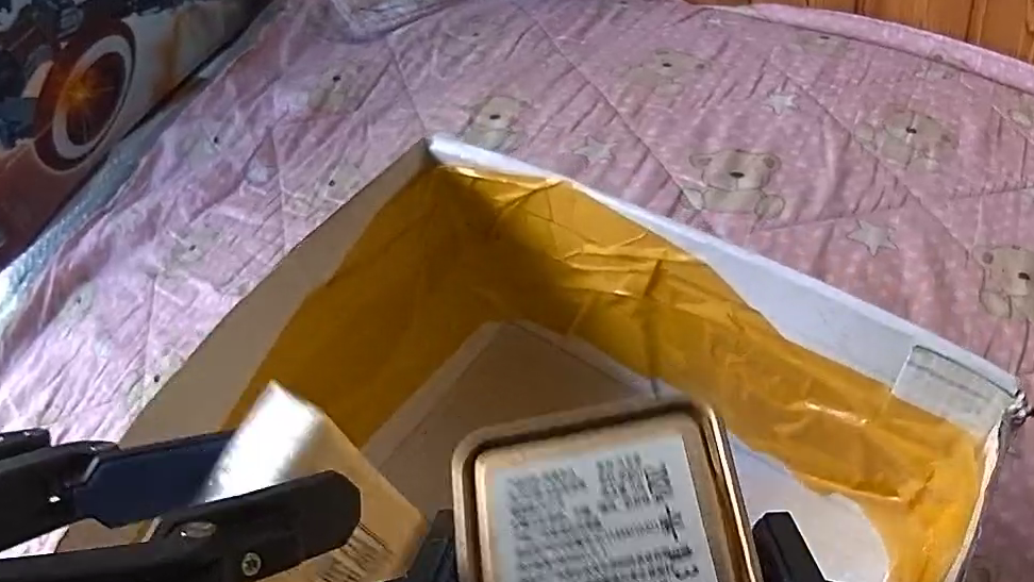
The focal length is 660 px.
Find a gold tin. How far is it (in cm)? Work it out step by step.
Position in the image: (615, 556)
Edge pixels: (459, 569), (747, 522)
Apparent span = sqrt((747 - 459)^2 + (569 - 522)^2) = 292 px
Real span: about 4.4 cm
Distance from the camera = focal length * real span / apparent span = 660 * 4.4 / 292 = 9.9 cm
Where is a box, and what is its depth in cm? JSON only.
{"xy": [827, 300], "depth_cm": 17.2}
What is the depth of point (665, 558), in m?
0.091
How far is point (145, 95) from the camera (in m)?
0.533
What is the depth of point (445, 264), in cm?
27.7
